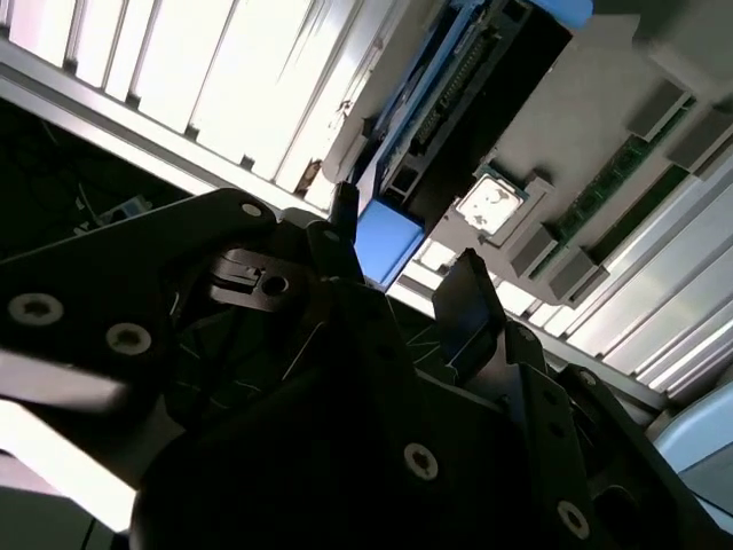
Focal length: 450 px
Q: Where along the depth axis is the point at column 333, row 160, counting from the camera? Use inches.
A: Roughly 11.5 in
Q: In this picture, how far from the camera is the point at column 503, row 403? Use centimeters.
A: Roughly 9.7 cm
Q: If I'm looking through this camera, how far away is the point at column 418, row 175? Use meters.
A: Roughly 0.143 m
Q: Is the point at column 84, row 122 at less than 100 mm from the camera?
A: No
